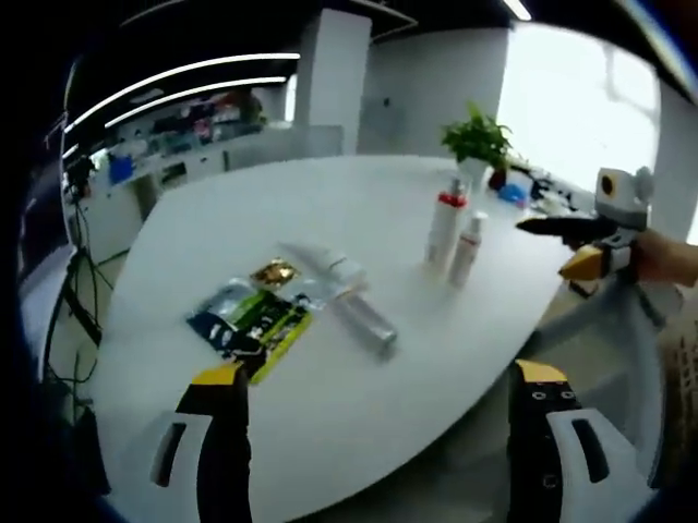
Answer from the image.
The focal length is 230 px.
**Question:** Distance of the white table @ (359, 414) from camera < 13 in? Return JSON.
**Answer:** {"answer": true}

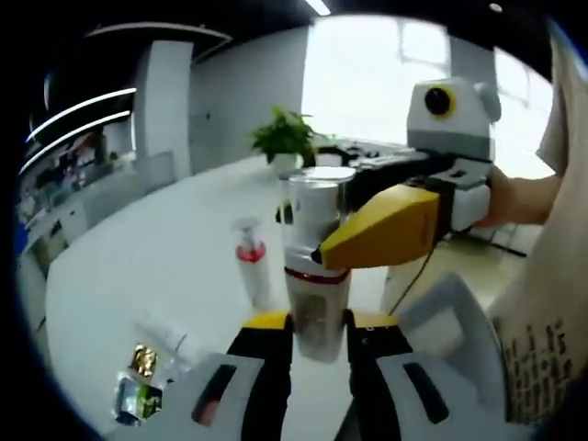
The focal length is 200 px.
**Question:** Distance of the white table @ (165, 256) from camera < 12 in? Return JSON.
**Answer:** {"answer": false}

